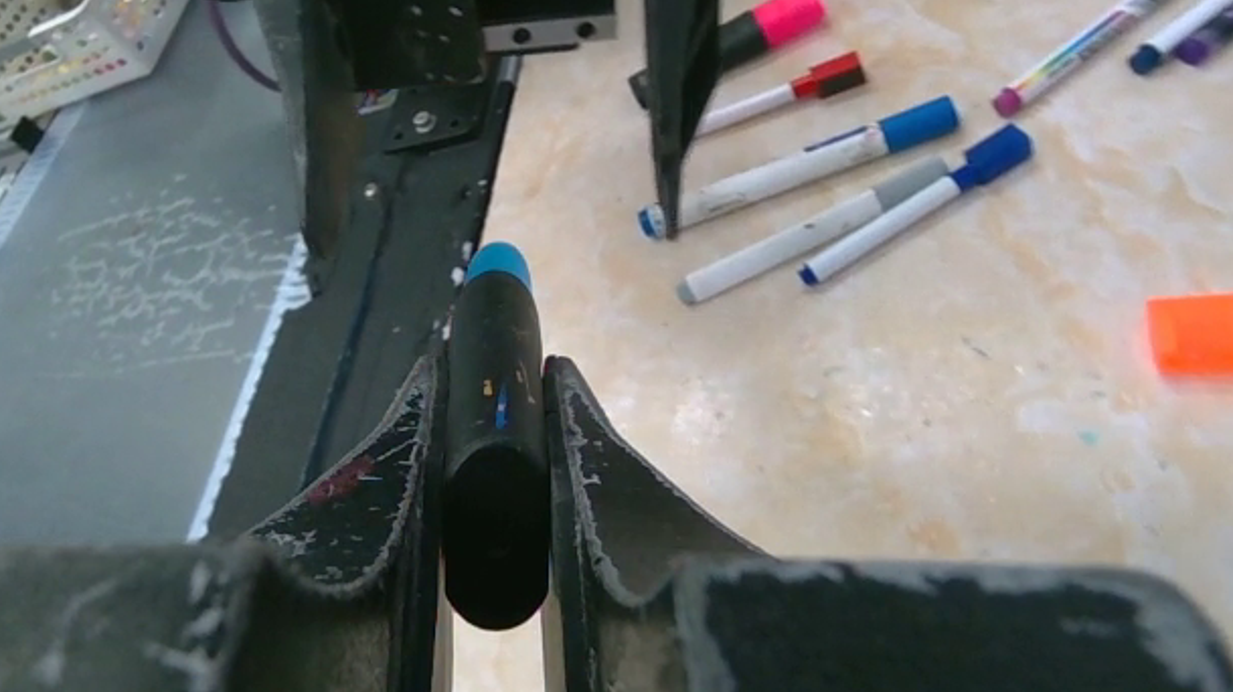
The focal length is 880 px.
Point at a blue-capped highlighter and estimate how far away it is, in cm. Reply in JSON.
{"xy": [1003, 150], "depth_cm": 34.6}
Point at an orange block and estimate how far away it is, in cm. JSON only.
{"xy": [1211, 330], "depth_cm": 27.5}
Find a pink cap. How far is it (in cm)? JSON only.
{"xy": [794, 9], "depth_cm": 44.5}
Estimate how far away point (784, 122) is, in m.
0.422
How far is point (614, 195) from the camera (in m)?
0.446
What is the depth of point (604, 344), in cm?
39.5
